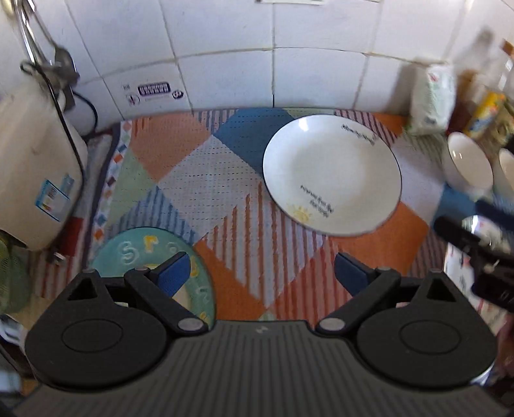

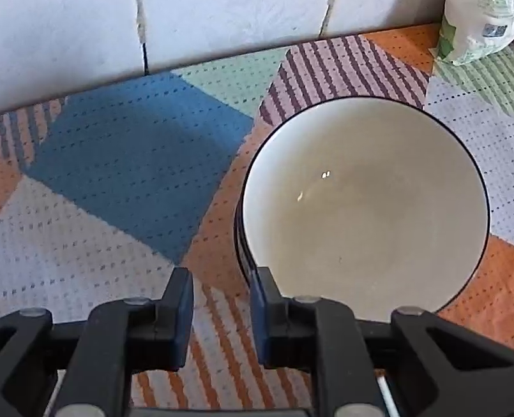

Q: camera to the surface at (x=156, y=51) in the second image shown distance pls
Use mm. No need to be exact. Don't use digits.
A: three hundred thirty-three millimetres
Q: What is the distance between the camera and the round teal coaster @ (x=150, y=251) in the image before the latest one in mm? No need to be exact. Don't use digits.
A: three hundred one millimetres
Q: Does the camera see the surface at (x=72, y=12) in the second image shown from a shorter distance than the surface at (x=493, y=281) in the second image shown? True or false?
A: true
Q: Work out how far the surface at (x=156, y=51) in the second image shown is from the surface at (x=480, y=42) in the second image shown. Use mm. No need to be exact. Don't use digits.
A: two hundred seventy-three millimetres
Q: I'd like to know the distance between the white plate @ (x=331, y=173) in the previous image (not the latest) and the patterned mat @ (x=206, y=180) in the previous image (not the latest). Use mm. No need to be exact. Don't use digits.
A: one hundred eighty-seven millimetres
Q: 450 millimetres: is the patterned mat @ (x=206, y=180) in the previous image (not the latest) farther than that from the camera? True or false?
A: false
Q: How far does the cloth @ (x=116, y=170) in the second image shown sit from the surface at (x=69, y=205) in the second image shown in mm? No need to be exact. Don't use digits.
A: forty millimetres
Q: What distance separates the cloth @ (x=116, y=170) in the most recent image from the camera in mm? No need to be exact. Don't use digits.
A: three hundred thirteen millimetres
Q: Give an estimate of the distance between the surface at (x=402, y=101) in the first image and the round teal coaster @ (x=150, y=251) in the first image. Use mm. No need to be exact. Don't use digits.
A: five hundred ten millimetres
